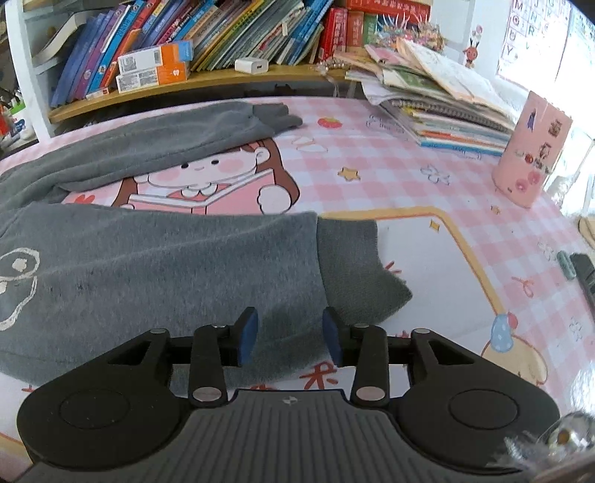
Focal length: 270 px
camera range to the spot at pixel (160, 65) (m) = 0.394
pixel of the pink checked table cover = (409, 178)
